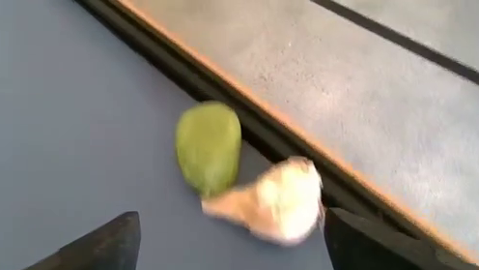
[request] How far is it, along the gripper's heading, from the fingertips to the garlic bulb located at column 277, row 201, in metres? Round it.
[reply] roughly 0.06 m
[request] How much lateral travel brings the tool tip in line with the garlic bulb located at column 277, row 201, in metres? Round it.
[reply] 0.03 m right
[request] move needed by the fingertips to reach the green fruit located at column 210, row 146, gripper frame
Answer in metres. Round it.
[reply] 0.00 m left; 0.00 m up; 0.09 m forward
